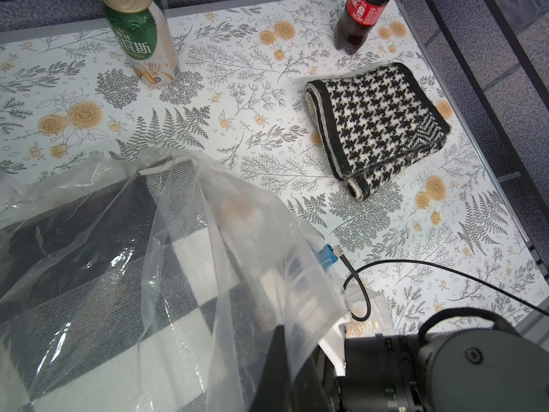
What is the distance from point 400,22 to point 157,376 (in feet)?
2.395

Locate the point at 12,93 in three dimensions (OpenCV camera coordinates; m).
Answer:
(-0.355, -0.143, 0.328)

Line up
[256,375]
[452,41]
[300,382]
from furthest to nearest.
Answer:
[452,41] → [256,375] → [300,382]

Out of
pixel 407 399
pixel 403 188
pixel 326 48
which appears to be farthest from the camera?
pixel 326 48

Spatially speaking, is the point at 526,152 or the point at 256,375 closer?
the point at 256,375

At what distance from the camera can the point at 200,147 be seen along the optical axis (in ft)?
1.178

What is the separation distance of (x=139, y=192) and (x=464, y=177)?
572mm

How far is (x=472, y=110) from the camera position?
51.3 cm

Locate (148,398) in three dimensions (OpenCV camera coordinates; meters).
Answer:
(-0.132, 0.190, 0.251)

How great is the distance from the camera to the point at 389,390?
0.161m

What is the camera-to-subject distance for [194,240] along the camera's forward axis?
11.68 inches

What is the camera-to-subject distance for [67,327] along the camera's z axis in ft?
0.858

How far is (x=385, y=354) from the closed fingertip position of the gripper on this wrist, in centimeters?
13.4

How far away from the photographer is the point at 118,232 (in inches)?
11.61

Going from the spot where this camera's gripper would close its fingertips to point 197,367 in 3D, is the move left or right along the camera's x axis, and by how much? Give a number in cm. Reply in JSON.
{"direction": "left", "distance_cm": 8.9}

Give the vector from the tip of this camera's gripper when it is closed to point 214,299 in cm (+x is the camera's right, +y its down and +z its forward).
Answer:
(-7.5, 5.4, 18.4)

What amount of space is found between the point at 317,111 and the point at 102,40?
13.74 inches

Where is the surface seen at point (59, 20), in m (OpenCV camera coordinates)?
(-0.338, -0.273, 0.376)

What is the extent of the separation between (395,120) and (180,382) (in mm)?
453

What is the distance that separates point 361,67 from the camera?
453mm

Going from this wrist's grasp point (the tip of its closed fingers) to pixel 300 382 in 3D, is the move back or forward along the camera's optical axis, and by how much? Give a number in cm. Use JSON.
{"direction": "back", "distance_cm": 3.0}

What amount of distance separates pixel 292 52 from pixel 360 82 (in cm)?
13.7

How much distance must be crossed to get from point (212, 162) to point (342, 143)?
203 millimetres

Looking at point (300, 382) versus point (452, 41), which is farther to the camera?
point (452, 41)

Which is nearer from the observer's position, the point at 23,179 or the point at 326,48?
the point at 23,179

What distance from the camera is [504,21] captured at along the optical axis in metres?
0.419

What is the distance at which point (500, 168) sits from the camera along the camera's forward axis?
1.638ft
